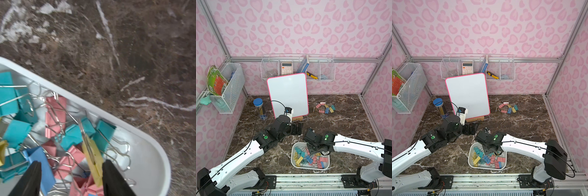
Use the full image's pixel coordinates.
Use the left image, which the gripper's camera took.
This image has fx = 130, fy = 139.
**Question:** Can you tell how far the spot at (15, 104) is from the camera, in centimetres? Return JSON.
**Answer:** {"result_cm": 14.6}

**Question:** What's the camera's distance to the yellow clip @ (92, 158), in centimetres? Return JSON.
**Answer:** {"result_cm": 15.7}

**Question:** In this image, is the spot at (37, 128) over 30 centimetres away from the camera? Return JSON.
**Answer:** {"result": false}

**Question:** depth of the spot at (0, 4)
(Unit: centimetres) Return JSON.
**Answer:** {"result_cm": 15.0}

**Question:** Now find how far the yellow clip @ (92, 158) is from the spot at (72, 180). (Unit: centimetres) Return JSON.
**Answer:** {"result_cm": 6.7}

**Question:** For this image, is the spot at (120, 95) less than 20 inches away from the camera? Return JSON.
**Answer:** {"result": true}

